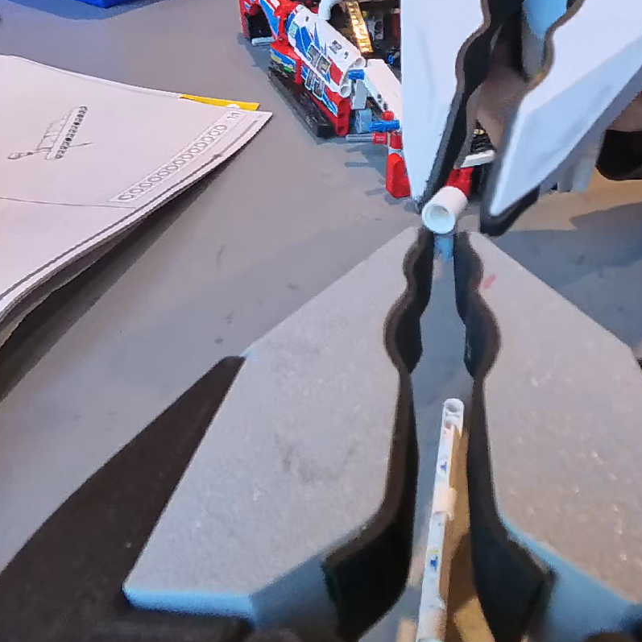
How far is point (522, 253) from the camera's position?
0.31m

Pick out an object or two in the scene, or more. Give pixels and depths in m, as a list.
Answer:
- white beam (436, 536): 0.193 m

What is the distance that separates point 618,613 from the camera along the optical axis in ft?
0.20

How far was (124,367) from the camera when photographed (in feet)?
0.89

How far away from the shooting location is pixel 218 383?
9.5 centimetres

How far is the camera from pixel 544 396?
0.277ft

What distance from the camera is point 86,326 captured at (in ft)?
0.94

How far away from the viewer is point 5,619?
71mm
